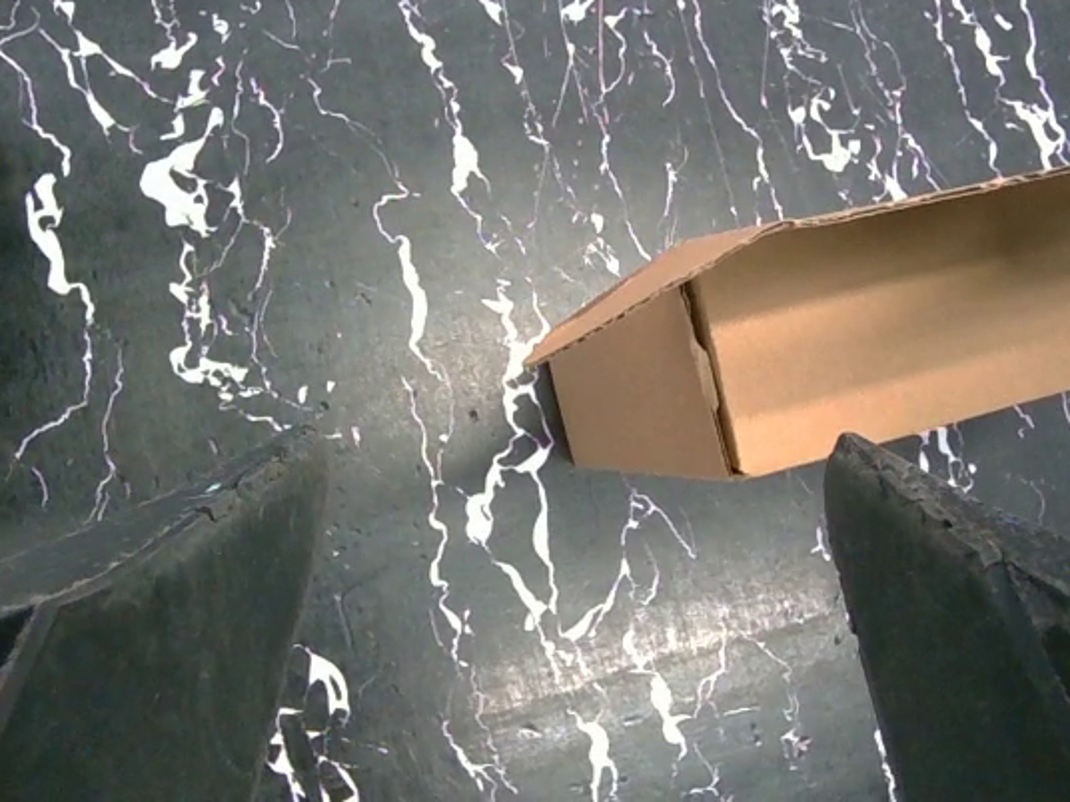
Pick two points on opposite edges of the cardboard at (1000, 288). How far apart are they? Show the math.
Real span ≈ 6.4 cm
Edges: (980, 185), (1022, 401)
Span in the image = √((1022 - 980)² + (401 - 185)²) = 220 px
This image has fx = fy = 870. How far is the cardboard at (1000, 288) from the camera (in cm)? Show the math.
Distance = focal length × real span / span in the image = 870 × 6.4 / 220 = 25.3 cm
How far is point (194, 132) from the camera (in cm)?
37.9
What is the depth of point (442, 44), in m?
0.412
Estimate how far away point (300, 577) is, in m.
0.134
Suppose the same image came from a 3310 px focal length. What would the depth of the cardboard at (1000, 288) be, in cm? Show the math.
Distance = focal length × real span / span in the image = 3310 × 6.4 / 220 = 96.3 cm
